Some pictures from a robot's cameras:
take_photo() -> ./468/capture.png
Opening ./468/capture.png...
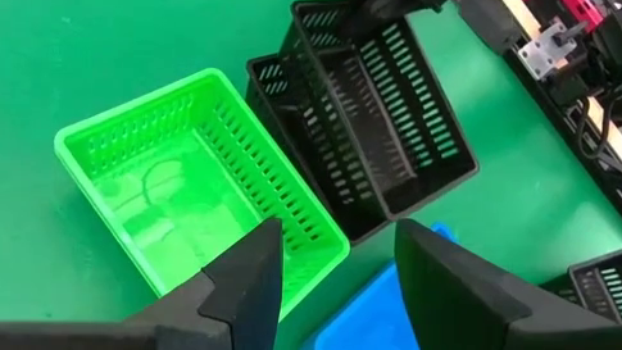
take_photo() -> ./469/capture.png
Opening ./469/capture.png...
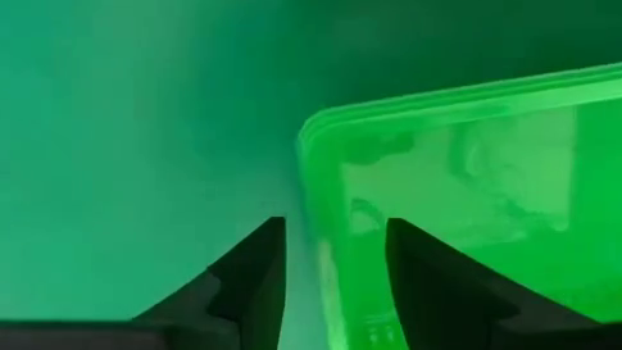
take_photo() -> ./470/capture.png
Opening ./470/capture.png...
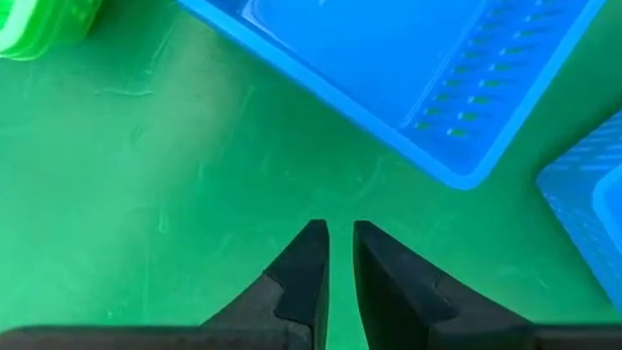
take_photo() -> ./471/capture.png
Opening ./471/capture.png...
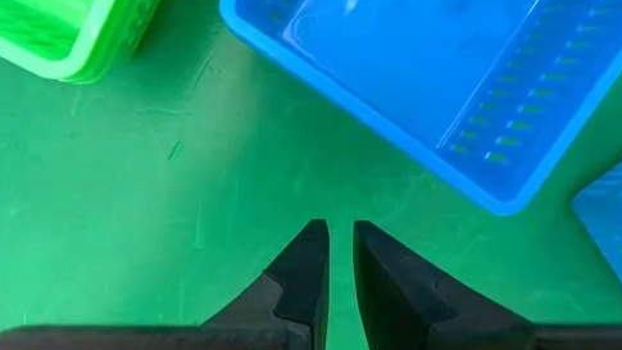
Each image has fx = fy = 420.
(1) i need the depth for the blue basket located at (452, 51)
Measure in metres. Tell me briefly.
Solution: Maybe 0.182m.
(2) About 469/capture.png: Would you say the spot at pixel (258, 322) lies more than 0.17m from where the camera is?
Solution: No.
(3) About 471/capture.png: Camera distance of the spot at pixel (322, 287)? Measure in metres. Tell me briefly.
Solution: About 0.077m from the camera.
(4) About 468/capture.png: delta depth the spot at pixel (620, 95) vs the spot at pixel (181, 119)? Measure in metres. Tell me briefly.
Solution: Estimated 0.258m.
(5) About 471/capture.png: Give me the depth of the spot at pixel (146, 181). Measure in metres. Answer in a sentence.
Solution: That's 0.184m.
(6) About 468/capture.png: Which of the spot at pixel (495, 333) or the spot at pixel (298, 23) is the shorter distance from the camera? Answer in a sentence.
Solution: That's the spot at pixel (495, 333).
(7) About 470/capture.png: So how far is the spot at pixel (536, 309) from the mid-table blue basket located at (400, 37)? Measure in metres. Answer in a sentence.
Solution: My estimate is 0.153m.
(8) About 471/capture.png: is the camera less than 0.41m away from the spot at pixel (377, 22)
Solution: Yes.
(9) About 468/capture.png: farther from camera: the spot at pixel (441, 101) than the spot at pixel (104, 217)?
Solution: Yes.
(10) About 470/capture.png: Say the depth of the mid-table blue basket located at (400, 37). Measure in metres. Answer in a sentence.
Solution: The depth is 0.179m.
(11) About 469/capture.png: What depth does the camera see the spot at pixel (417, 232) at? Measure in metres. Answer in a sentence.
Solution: It's 0.097m away.
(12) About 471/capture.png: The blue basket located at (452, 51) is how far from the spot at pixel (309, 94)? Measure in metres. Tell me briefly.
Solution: Around 0.065m, point to point.
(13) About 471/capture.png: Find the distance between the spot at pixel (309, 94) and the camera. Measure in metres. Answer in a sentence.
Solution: It's roughly 0.187m from the lens.
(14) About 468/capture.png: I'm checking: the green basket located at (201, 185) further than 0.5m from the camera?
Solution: No.
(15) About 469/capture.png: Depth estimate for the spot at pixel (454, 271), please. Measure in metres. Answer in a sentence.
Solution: It's about 0.076m away.
